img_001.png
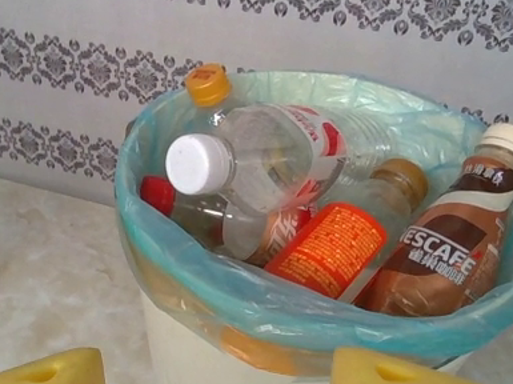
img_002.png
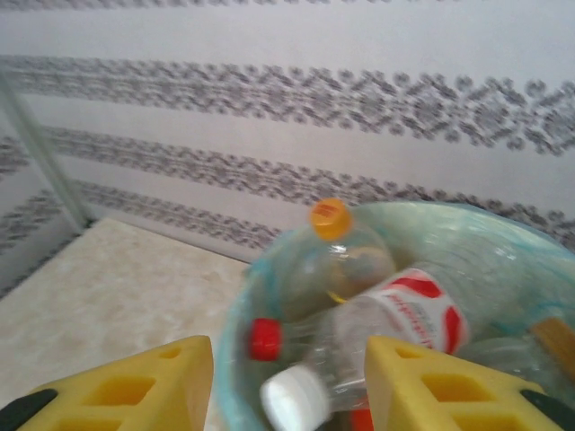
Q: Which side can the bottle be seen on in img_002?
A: right
